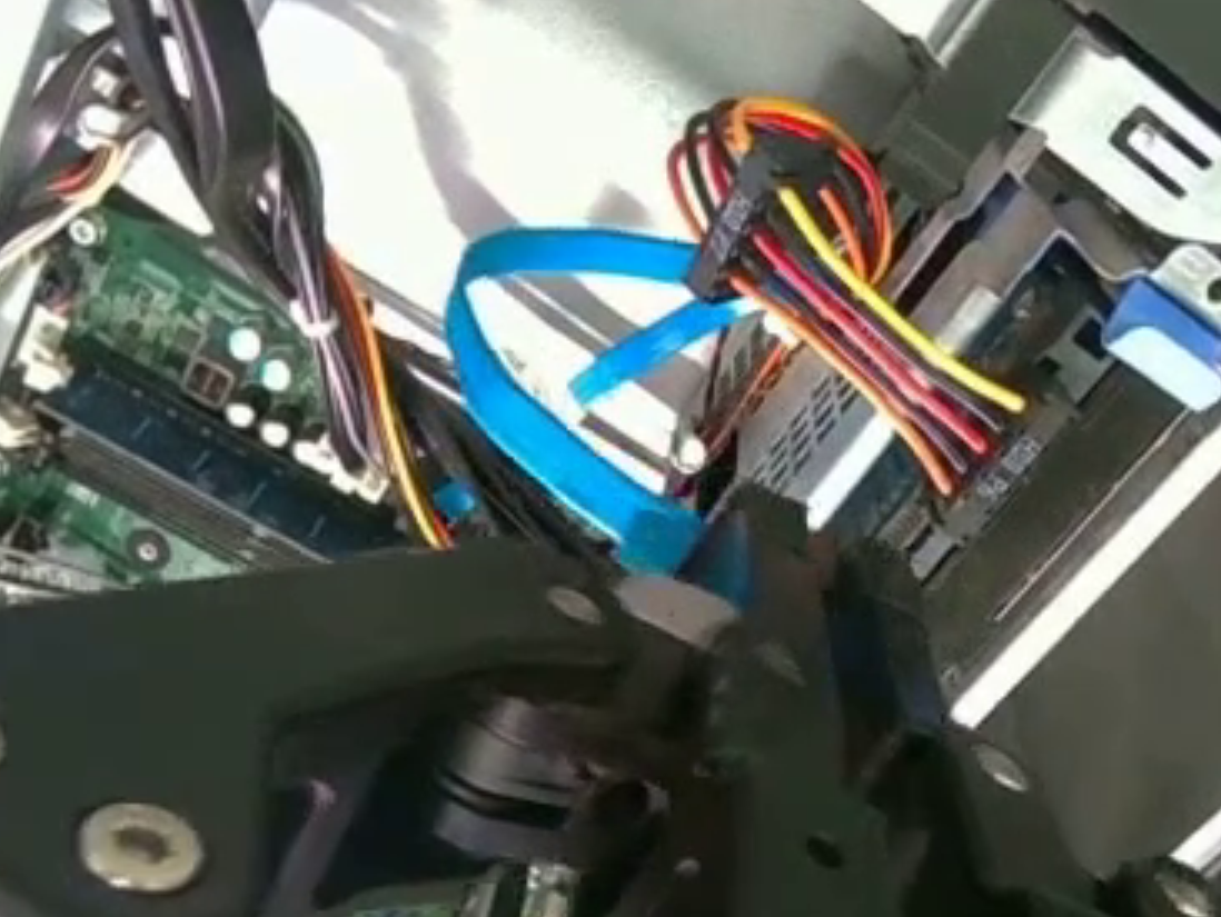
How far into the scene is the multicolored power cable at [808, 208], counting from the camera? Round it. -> approx. 18 centimetres
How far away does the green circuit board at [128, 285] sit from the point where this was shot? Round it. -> approx. 32 centimetres
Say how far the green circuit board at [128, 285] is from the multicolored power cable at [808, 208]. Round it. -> approx. 21 centimetres
